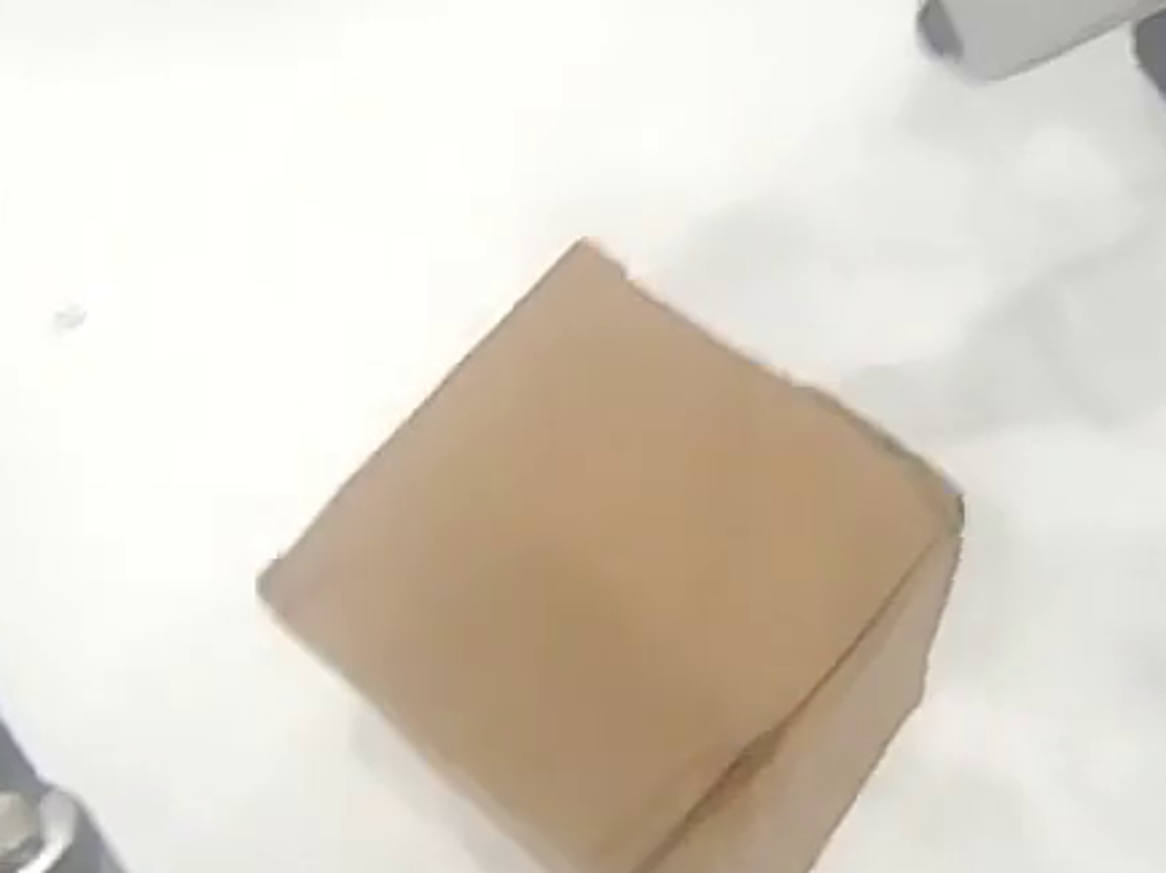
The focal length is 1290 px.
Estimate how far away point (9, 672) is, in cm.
28.5
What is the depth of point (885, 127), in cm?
34.5
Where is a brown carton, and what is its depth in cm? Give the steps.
Position in the image: (621, 578)
Endpoints: (474, 802), (834, 404)
Size in pixels = √((834 - 474)² + (802 - 404)²) = 537 px
Real size ≈ 7.9 cm
Depth = focal length · real size / size in pixels = 1290 · 7.9 / 537 = 19.0 cm
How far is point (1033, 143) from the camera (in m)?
0.339
